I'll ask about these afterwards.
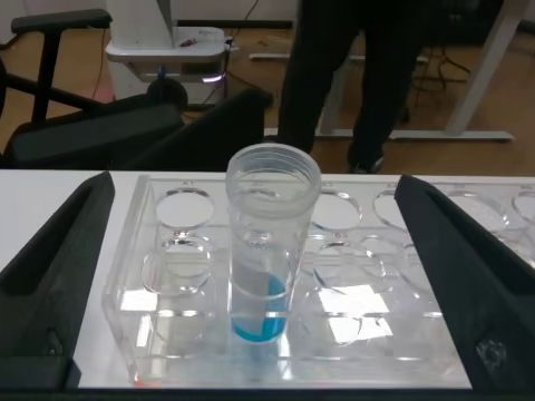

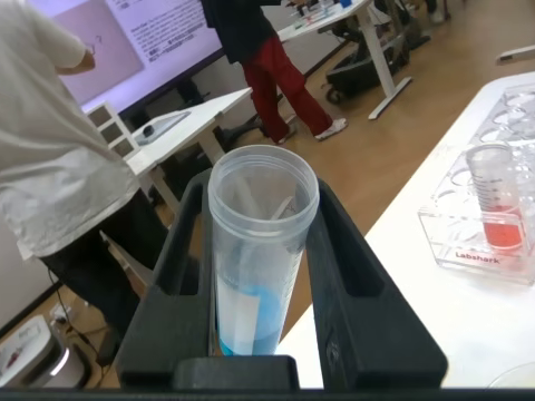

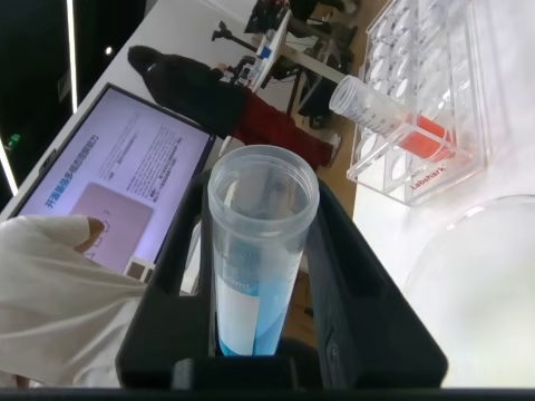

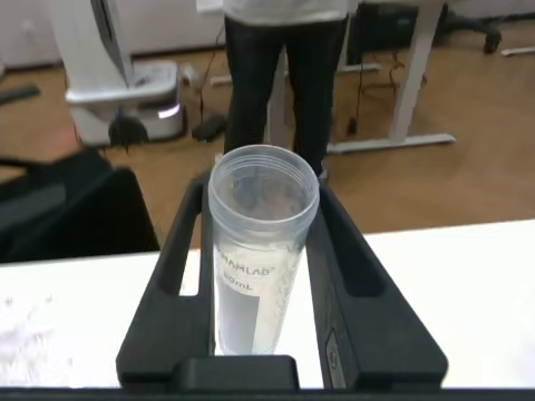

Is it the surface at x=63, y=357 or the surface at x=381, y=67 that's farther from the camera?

surface at x=381, y=67

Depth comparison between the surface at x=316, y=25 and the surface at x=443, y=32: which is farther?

surface at x=443, y=32

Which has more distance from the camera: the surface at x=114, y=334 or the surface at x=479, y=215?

surface at x=479, y=215

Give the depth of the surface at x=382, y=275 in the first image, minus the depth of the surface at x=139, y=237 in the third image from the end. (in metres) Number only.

-0.848

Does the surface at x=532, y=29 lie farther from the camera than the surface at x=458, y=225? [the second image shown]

Yep.

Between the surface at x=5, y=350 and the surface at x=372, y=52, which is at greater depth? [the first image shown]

surface at x=372, y=52

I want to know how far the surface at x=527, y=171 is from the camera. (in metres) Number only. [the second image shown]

0.419

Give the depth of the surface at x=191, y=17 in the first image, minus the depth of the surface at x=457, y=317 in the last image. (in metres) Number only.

2.453

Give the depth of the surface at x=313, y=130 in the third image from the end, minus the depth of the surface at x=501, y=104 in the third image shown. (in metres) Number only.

2.291

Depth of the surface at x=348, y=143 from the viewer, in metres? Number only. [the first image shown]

1.668

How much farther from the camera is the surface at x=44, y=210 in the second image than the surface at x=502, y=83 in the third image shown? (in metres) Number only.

0.525

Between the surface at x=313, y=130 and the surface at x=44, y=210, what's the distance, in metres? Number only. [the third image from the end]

2.033

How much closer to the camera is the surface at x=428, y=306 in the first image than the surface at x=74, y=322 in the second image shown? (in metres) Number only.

1.931

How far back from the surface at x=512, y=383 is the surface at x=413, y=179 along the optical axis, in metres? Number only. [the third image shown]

0.112

